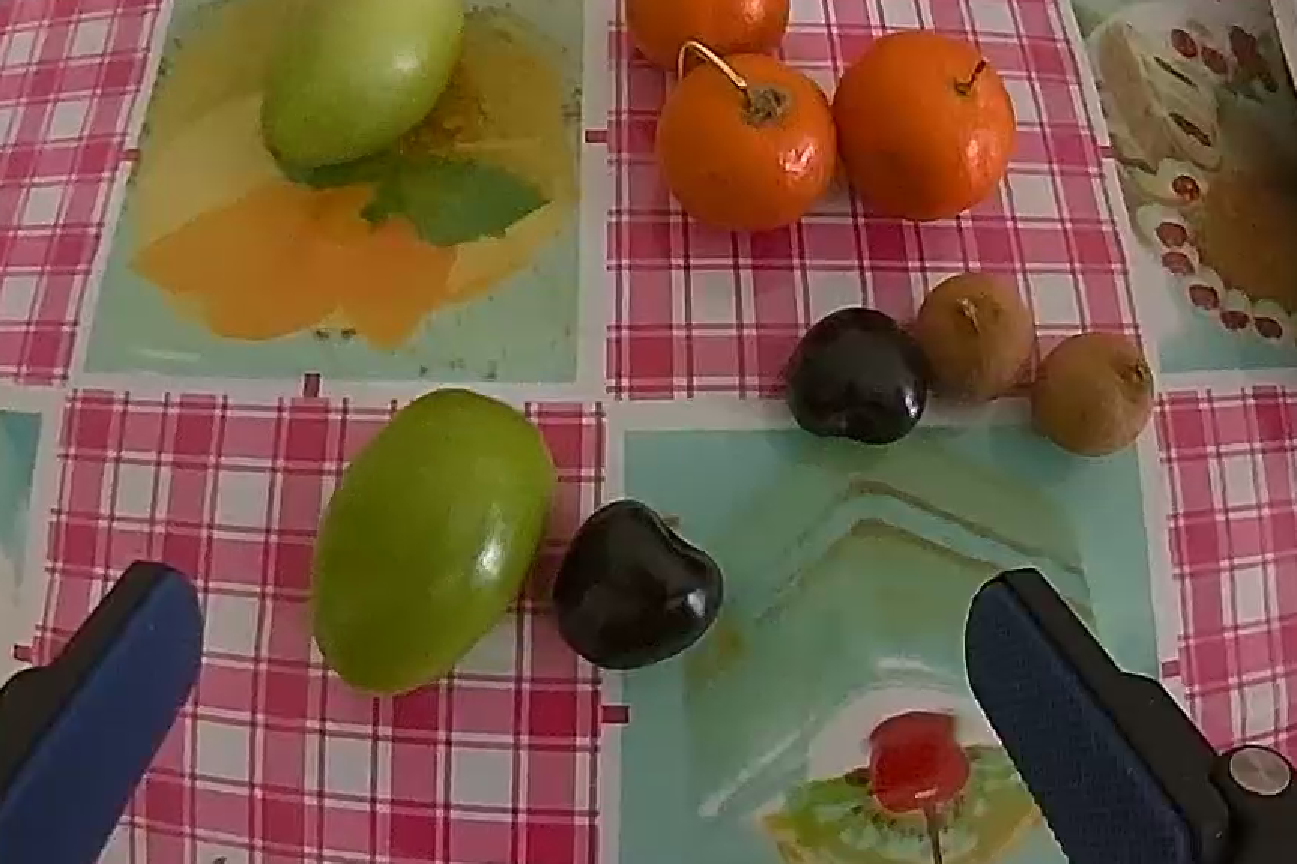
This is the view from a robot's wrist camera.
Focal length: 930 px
If the arm picks up the dark plum and sets it down on the green mango, is its sideways motion in the image leftward?
yes

In the camera's view, which way would the dark plum need to slide to line up with the green mango: right or left?
left

